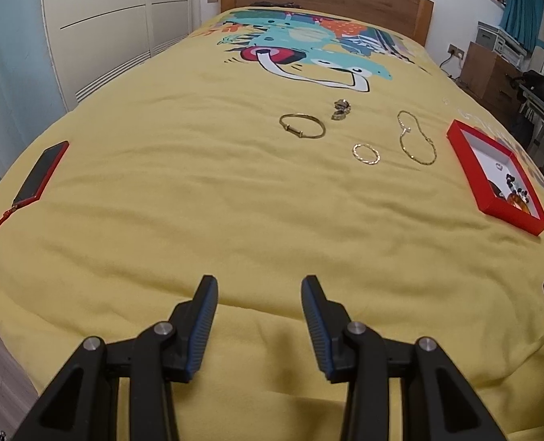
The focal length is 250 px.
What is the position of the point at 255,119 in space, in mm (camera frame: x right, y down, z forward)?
(-23, -150, 345)

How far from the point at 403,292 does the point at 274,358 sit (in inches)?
5.07

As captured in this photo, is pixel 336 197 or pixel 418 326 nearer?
pixel 418 326

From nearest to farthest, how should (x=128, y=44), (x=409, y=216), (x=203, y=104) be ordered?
(x=409, y=216)
(x=203, y=104)
(x=128, y=44)

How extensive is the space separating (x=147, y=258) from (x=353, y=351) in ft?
0.627

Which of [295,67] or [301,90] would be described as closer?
[301,90]

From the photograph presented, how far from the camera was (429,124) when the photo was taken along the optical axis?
392mm

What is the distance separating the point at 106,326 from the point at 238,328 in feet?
0.362

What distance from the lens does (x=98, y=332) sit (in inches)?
5.84

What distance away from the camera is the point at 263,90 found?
414 mm

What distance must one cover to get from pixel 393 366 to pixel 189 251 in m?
0.186

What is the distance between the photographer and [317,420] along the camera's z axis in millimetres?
129

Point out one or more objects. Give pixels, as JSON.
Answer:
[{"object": "red-cased phone", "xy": [42, 173]}]

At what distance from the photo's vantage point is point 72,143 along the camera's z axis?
330mm

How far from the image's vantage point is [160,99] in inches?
15.54

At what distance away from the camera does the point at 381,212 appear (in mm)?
254

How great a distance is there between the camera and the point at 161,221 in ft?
0.745

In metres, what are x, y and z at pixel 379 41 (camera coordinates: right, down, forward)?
(0.614, -0.992, 1.018)
